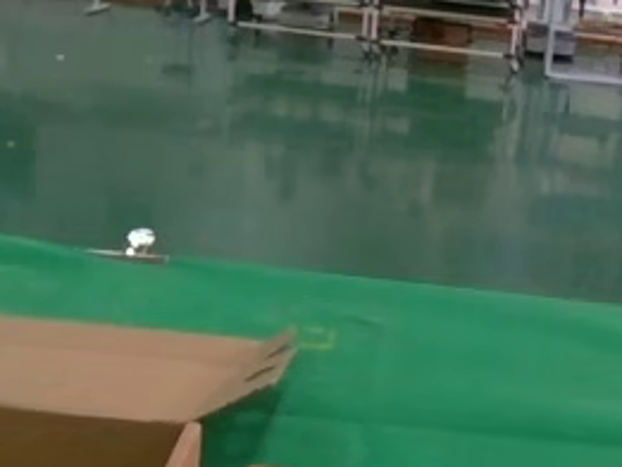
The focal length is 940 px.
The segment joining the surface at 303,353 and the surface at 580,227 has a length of 2.81 meters.
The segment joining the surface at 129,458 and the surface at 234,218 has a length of 2.77 meters.
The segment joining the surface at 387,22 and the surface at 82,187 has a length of 2.80 meters.
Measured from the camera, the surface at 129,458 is 0.51 meters away.
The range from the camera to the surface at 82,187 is 3.44 meters.
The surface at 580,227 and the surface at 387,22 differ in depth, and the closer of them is the surface at 580,227.
